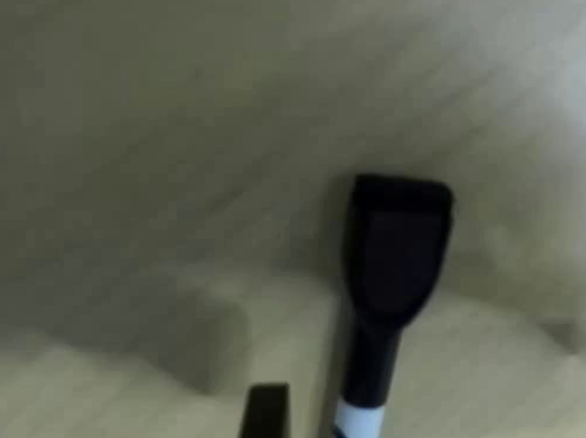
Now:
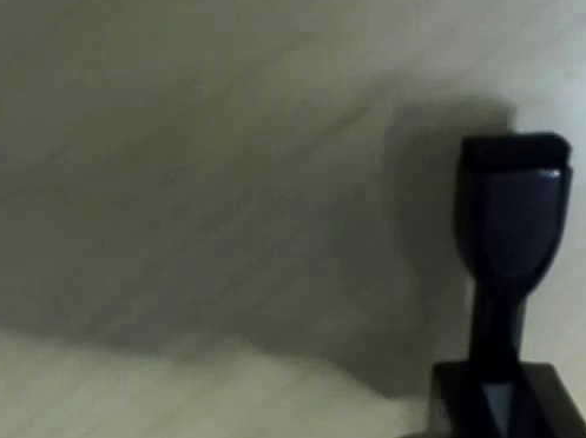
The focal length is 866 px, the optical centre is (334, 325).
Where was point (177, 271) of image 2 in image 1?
[70, 339]
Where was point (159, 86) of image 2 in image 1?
[38, 169]
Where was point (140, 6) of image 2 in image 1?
[13, 96]
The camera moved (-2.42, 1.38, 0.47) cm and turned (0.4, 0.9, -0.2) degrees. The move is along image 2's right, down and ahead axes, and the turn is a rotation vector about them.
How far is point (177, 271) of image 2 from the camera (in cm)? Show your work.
In image 1: (70, 339)
Lens distortion: small
Corrected for the turn = (70, 339) rotated by (-0.4, -0.9, 0.2) degrees = (55, 344)
Disparity in x = 55 − 177 = -122 px
Pixels from centre = 55 − 334 = -279 px
Depth = (focal length × move right − pixels from centre × move ahead) ÷ disparity = (866 × (-2.42) − (-279) × 0.47) ÷ (-122) = (-2095.72 − (-131.13)) ÷ (-122) = -1964.59 ÷ (-122) = 16.1 cm
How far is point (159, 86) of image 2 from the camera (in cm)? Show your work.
In image 1: (38, 169)
Lens distortion: small
Corrected for the turn = (38, 169) rotated by (-0.4, -0.9, 0.2) degrees = (24, 173)
Disparity in x = 24 − 159 = -135 px
Pixels from centre = 24 − 334 = -310 px
Depth = (focal length × move right − pixels from centre × move ahead) ÷ disparity = (866 × (-2.42) − (-310) × 0.47) ÷ (-135) = (-2095.72 − (-145.7)) ÷ (-135) = -1950.02 ÷ (-135) = 14.4 cm
